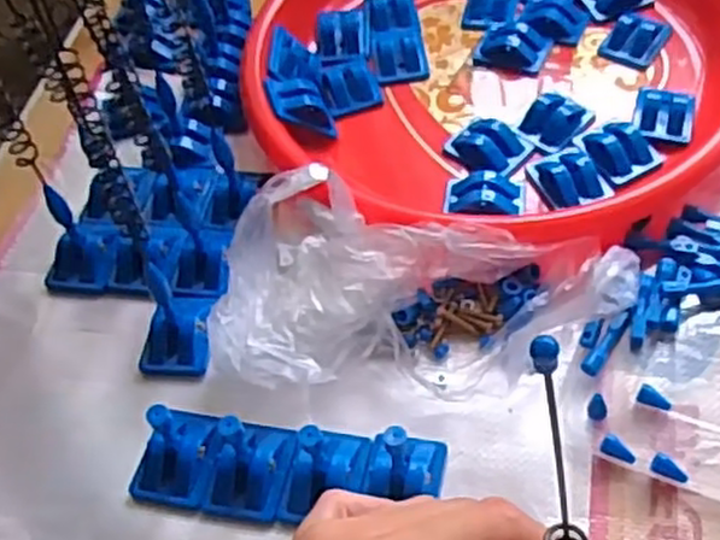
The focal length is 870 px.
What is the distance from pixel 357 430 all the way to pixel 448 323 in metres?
0.069

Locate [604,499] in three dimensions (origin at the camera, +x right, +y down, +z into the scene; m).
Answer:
(0.108, 0.101, 0.373)

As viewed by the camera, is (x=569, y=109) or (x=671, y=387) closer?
(x=671, y=387)

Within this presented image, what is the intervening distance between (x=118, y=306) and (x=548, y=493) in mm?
247

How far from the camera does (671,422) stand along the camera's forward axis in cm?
38.8

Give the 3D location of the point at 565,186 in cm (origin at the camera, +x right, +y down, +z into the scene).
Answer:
(11.3, -4.6, 46.7)

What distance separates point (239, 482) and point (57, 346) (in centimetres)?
13.6

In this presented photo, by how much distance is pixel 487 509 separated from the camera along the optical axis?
248 millimetres

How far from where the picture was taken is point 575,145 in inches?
19.50

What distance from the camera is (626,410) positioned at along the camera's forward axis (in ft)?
1.299

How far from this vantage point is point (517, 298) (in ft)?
1.398

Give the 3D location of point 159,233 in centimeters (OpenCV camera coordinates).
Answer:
(-10.6, -2.0, 48.5)

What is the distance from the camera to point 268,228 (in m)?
0.418

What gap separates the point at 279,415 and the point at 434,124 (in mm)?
206

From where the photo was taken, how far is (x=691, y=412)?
0.389 meters

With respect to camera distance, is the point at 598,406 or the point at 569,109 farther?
the point at 569,109

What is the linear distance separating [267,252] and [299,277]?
0.021m

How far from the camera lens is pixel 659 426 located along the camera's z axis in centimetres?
38.8

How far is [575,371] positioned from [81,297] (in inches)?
10.45

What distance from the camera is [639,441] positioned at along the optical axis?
385 mm
